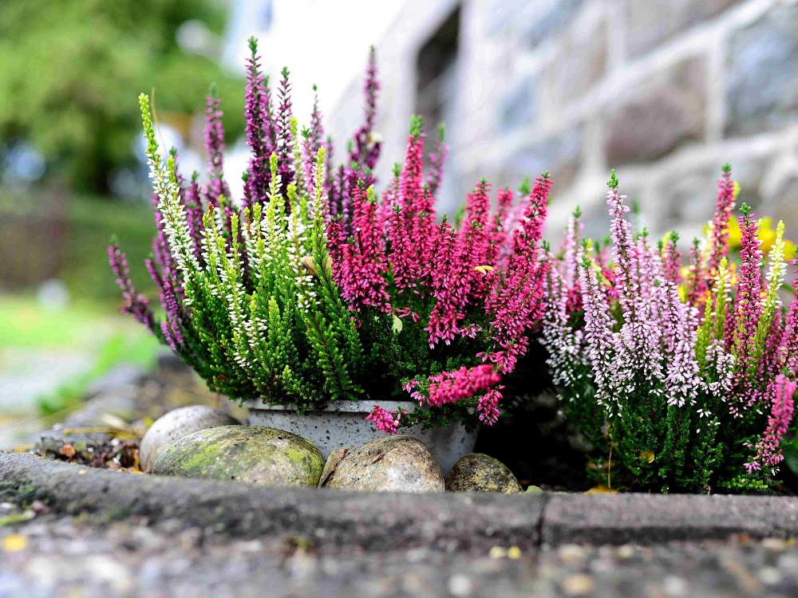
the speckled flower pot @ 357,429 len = 173 mm
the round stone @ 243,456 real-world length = 114 mm
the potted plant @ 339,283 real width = 287 mm
